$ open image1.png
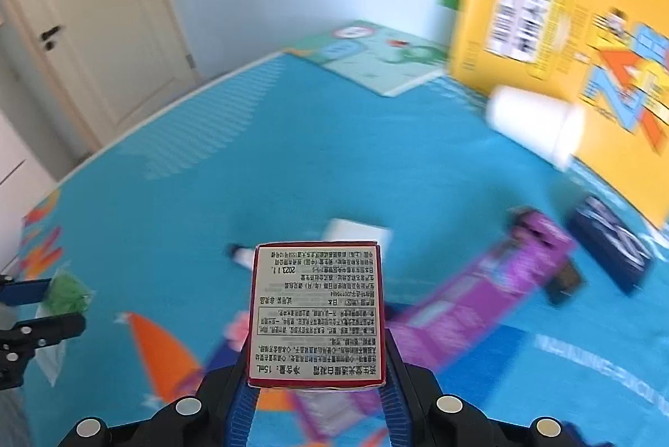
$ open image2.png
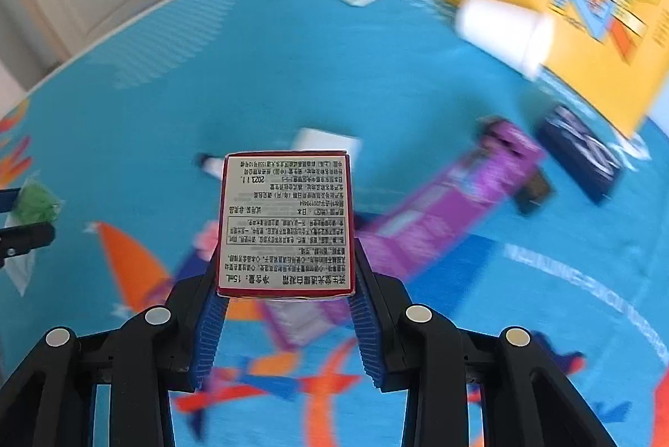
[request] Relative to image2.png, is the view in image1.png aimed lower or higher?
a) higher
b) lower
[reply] a)
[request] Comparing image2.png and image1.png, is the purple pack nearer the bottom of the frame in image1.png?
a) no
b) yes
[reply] b)
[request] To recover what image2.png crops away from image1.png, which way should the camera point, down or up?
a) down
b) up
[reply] b)
